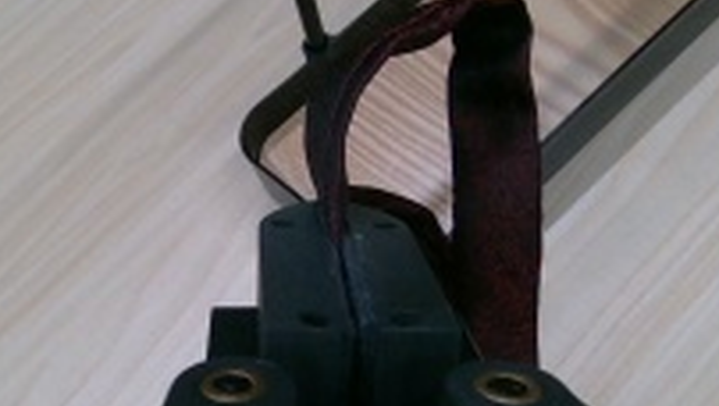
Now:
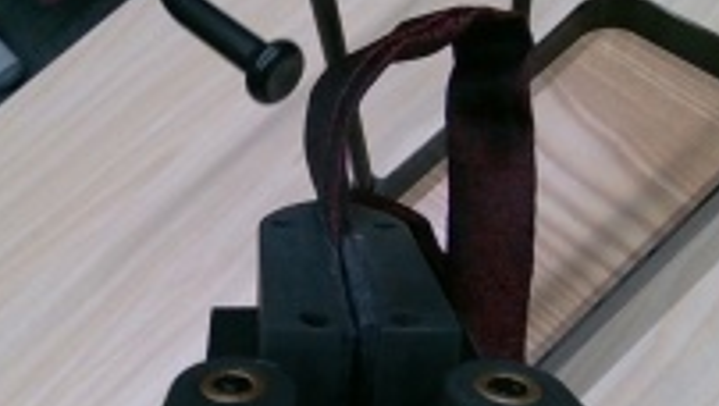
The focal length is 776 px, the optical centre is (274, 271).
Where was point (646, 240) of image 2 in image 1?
[600, 83]
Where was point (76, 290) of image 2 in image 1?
[37, 172]
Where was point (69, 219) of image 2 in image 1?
[30, 106]
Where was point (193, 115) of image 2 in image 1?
[154, 1]
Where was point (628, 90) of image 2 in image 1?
out of view
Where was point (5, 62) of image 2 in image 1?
out of view
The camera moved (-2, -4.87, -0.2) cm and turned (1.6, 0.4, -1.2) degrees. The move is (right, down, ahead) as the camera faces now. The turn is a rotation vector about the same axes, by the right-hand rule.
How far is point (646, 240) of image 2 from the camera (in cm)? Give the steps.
Match in image 1: (600, 83)
Lens distortion: small
With the camera's turn undone = (600, 83) rotated by (-1.6, -0.4, 1.2) degrees = (595, 113)
Parallax in y = 113 - 240 = -127 px
Pixels from centre = 113 - 271 = -158 px
Depth = (focal length * move down - pixels from centre * move ahead) / parallax = (776 * (-4.87) - (-158) * (-0.2)) / (-127) = (-3779.12 - 31.6) / (-127) = -3810.72 / (-127) = 30.0 cm
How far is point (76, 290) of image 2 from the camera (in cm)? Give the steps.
Match in image 1: (37, 172)
Lens distortion: small
With the camera's turn undone = (37, 172) rotated by (-1.6, -0.4, 1.2) degrees = (34, 189)
Parallax in y = 189 - 290 = -101 px
Pixels from centre = 189 - 271 = -82 px
Depth = (focal length * move down - pixels from centre * move ahead) / parallax = (776 * (-4.87) - (-82) * (-0.2)) / (-101) = (-3779.12 - 16.4) / (-101) = -3795.52 / (-101) = 37.6 cm
